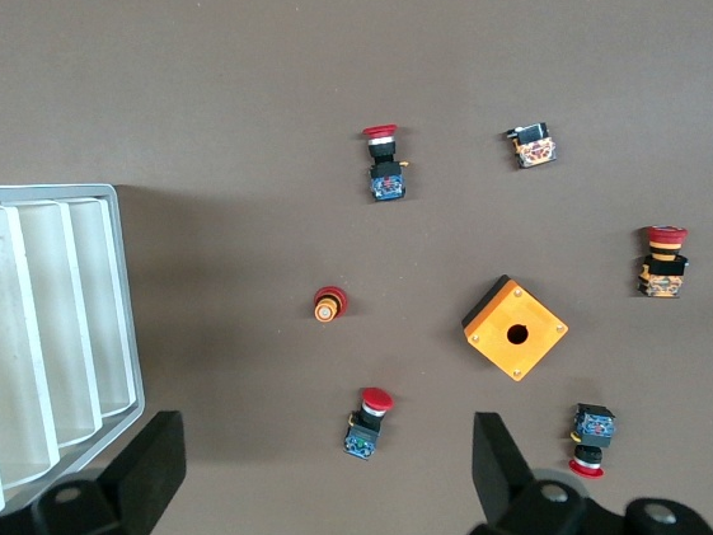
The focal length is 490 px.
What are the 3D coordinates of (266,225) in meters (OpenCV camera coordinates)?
(-0.103, -0.048, 0.568)

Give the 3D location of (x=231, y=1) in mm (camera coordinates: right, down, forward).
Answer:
(-134, -286, 526)

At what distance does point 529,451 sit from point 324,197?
0.389 m

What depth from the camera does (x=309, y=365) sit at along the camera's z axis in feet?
1.951

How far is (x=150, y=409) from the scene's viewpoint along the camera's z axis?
0.626m

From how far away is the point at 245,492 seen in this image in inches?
25.02

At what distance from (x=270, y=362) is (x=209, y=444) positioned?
139mm

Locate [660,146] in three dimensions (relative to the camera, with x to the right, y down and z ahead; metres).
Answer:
(0.324, -0.129, 0.511)

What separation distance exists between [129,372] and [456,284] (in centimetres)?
40.0

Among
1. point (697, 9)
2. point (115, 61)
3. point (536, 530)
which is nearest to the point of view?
point (536, 530)

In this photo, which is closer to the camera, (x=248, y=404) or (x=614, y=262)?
(x=614, y=262)

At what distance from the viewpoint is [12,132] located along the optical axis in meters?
0.577

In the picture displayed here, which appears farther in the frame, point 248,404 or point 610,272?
point 248,404

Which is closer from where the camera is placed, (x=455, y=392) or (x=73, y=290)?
(x=73, y=290)

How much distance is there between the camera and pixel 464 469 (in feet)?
1.971

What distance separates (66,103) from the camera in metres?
0.564

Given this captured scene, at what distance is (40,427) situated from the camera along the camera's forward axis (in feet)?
1.501

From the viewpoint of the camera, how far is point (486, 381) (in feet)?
1.894

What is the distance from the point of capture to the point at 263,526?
2.108 feet

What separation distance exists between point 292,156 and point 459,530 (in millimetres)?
501

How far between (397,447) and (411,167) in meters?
0.338

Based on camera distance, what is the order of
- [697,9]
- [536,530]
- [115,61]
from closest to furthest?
[536,530], [697,9], [115,61]

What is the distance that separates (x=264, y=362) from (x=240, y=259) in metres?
0.128
